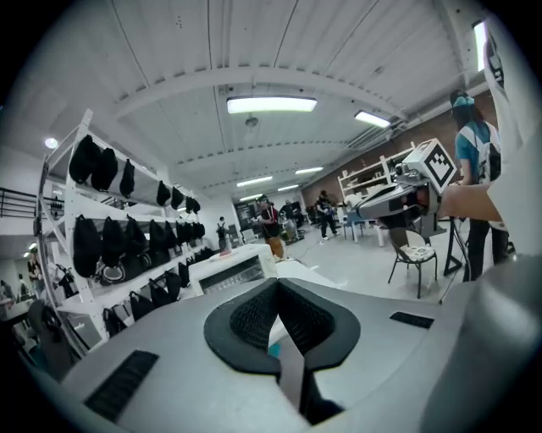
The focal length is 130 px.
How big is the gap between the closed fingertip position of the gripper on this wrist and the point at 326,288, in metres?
0.04

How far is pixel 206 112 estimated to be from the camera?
4.994 feet

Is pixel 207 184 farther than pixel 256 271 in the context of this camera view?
Yes

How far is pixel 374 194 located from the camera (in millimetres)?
206

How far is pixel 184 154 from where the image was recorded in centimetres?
234.3

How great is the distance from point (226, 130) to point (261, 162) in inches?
75.66

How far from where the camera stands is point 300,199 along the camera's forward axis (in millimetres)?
5551

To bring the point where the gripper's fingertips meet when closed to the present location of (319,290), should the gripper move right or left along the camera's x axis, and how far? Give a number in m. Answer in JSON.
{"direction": "right", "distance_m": 0.024}

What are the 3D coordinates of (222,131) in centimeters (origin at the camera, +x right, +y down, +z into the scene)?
(-100.4, -161.8, 211.5)

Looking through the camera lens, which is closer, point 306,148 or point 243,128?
point 243,128

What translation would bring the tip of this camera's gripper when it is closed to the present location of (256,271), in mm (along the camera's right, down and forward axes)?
(-110, 262, 572)

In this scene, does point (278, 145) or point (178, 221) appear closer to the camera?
point (178, 221)

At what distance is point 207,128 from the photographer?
190.0 cm

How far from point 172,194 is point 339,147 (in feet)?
15.47

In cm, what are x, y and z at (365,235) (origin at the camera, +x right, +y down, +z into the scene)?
(250.3, 56.5, 307.6)

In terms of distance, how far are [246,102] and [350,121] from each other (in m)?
2.73

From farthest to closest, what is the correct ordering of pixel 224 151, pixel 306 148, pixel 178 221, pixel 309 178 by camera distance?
pixel 309 178, pixel 306 148, pixel 224 151, pixel 178 221

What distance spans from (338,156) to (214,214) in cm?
572.6

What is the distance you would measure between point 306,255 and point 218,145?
11.174 feet

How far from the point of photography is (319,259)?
108.32 inches

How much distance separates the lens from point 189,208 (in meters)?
1.75

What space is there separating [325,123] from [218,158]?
2.74 meters

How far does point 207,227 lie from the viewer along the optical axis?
5188 mm

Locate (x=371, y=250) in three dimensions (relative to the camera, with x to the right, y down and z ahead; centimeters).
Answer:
(199.2, 73.6, 221.9)

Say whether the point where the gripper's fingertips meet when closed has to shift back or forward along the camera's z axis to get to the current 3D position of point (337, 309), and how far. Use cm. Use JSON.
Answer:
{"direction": "back", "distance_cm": 5.2}

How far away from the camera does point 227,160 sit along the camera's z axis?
2973 mm

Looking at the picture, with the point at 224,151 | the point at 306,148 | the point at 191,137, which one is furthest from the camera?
the point at 306,148
